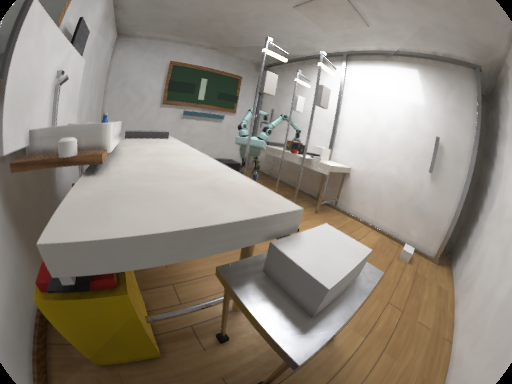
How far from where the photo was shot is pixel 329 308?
16.84 inches

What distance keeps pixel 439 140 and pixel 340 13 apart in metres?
1.883

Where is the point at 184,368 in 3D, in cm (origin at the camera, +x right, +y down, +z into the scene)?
(-31.3, 77.2, 50.3)

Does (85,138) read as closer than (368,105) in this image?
Yes

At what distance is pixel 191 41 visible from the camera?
259.6 cm

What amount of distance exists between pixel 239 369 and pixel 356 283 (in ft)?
2.095

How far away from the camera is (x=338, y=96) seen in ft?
8.030

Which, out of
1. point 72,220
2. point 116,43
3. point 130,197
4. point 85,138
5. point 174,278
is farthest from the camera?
point 116,43

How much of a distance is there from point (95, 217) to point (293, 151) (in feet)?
8.336

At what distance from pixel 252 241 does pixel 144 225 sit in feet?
0.929

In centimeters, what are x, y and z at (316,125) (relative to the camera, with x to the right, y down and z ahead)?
(103.4, -113.7, 291.6)

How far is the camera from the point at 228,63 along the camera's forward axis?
10.943ft

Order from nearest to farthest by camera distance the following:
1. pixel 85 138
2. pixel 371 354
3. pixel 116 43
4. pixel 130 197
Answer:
pixel 130 197
pixel 85 138
pixel 371 354
pixel 116 43

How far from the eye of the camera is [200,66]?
2.972 m

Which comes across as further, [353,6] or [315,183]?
[315,183]

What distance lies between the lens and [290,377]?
0.531 meters

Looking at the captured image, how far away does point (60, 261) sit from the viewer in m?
0.201

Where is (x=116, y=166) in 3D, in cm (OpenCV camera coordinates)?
(-63.6, -11.6, 67.4)

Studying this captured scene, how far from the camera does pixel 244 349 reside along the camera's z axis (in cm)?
66.7

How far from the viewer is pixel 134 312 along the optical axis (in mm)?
389

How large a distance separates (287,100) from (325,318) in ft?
12.220

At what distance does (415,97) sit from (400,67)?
19.62 inches

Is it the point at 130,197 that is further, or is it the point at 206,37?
the point at 206,37
